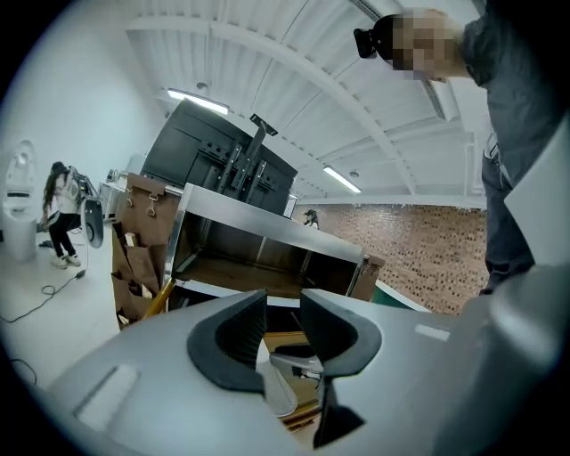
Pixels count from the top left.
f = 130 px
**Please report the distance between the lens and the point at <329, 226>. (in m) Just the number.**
4.31

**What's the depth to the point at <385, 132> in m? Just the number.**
1.56

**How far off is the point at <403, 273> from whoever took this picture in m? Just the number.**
2.17

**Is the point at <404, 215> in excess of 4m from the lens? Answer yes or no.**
no

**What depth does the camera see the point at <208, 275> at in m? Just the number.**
0.47

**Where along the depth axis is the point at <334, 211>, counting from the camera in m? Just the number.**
4.35

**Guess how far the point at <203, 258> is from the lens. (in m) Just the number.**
0.60

